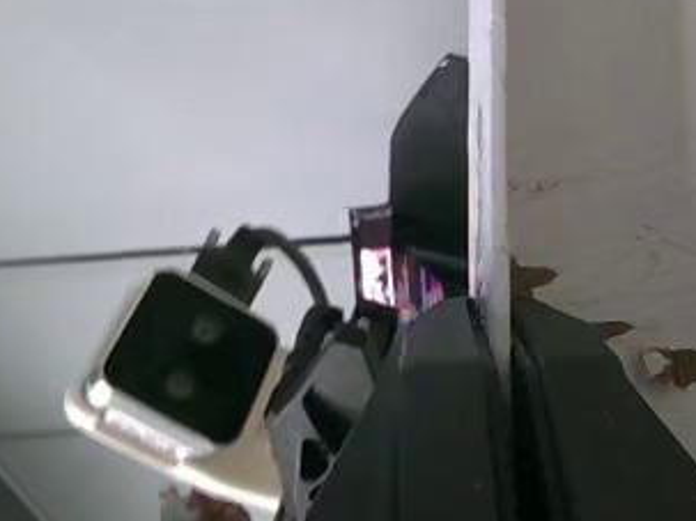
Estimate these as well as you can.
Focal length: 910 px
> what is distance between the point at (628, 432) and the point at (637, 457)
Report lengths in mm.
3 millimetres
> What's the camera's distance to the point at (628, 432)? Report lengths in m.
0.072 metres
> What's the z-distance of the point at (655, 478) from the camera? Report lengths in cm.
6.8 centimetres
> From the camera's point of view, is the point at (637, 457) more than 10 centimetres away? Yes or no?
no
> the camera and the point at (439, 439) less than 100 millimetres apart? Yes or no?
yes
